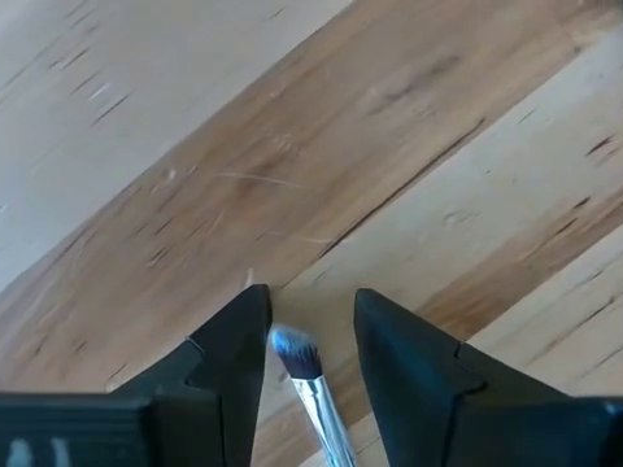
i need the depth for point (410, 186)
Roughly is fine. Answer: about 0.10 m
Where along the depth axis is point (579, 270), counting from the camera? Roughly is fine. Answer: about 0.11 m
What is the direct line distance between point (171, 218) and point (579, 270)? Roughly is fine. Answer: about 0.10 m
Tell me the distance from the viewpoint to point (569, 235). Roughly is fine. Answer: about 0.11 m
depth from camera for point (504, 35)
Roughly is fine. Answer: about 0.09 m
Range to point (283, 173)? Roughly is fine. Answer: about 0.09 m
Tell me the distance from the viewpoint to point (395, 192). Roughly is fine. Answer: about 0.10 m
